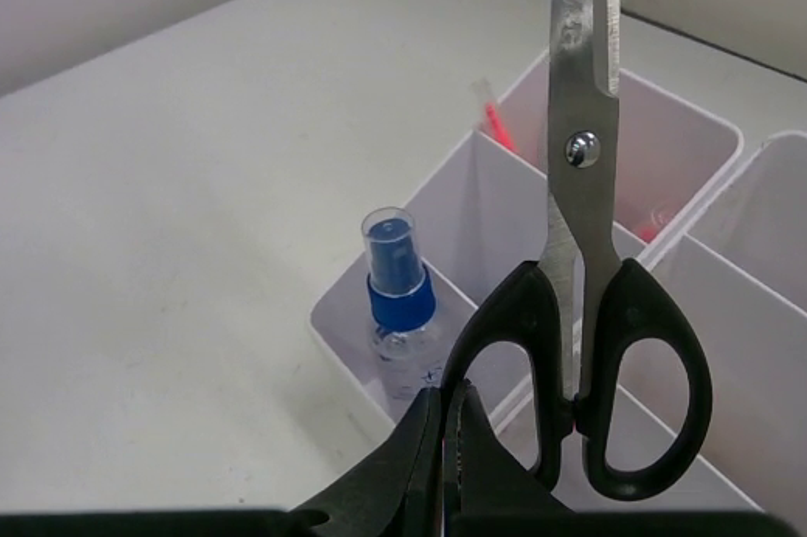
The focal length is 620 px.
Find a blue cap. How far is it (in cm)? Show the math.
Location: (399, 284)
Opposite edges: (382, 208), (408, 330)
Span in the image = √((408 − 382)² + (330 − 208)²) = 125 px
Real span ≈ 4.3 cm
Depth = focal length × real span ÷ span in the image = 620 × 4.3 ÷ 125 = 21.3 cm
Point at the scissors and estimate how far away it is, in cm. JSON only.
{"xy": [526, 312], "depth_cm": 13.3}
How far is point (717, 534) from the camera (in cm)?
3.2
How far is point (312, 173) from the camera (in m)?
0.422
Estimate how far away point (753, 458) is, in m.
0.233
